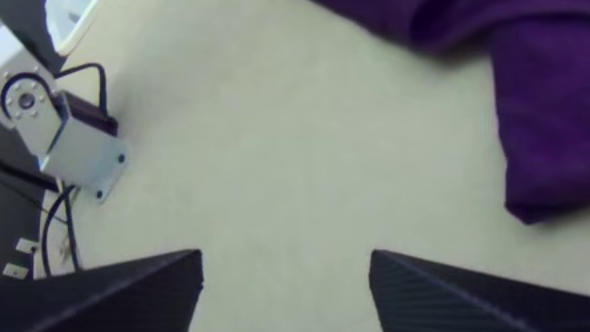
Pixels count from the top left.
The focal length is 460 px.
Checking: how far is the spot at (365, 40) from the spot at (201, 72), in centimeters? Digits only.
14.3

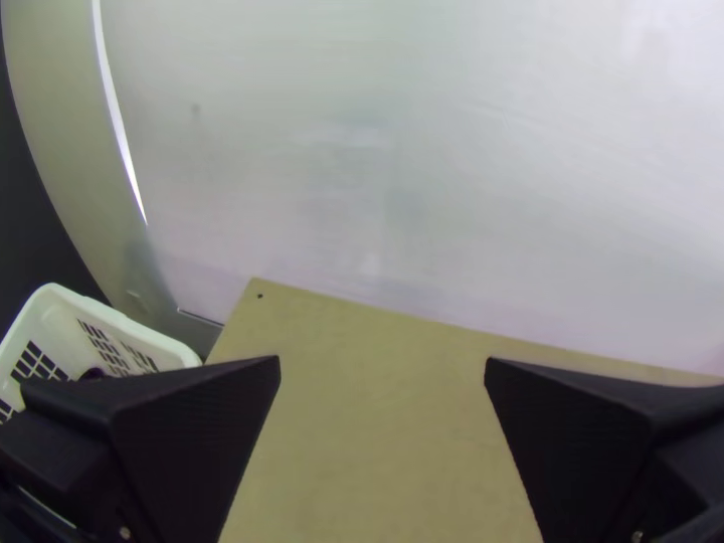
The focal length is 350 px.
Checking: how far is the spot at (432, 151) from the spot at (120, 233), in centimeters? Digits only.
78.6

